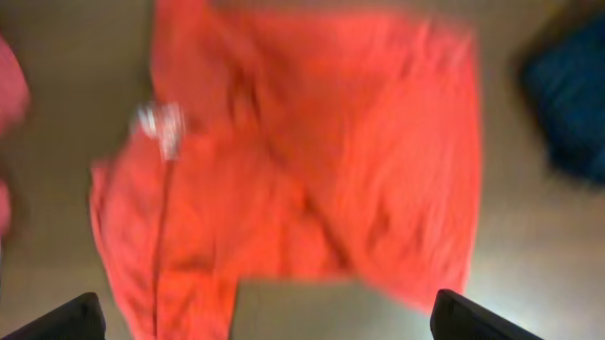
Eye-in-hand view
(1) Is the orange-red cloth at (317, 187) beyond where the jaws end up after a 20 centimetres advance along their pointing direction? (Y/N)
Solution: Y
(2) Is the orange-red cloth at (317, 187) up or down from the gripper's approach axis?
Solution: down
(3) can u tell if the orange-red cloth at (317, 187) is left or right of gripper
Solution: right
